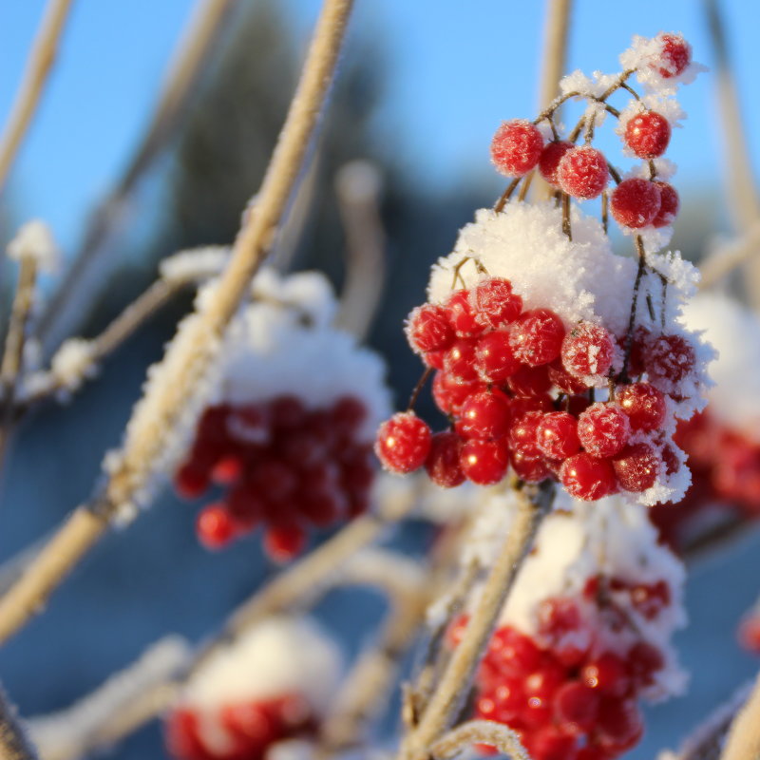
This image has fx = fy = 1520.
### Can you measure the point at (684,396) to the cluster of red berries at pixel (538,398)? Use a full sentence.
The vector from the point at (684,396) to the cluster of red berries at pixel (538,398) has a length of 3 centimetres.

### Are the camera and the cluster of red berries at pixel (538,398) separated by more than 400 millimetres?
no

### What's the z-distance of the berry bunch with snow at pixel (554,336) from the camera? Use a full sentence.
From the lens, the berry bunch with snow at pixel (554,336) is about 28 centimetres away.

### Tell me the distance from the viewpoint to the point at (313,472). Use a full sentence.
The point at (313,472) lies at roughly 40 centimetres from the camera.

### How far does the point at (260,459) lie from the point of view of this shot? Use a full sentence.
The camera sees the point at (260,459) at a depth of 40 centimetres.

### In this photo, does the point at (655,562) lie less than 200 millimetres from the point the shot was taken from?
no

